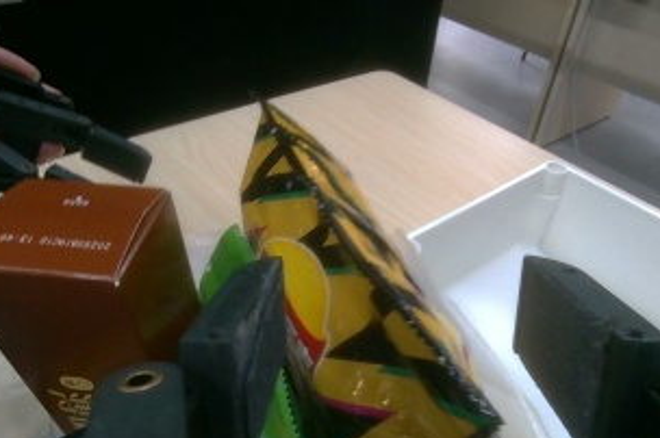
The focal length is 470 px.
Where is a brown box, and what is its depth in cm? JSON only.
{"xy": [64, 269], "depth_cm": 13.6}
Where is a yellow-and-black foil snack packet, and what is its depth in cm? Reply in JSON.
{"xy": [400, 417], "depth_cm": 11.5}
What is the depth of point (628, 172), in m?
1.771
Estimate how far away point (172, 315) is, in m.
0.176
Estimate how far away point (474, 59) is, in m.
2.491
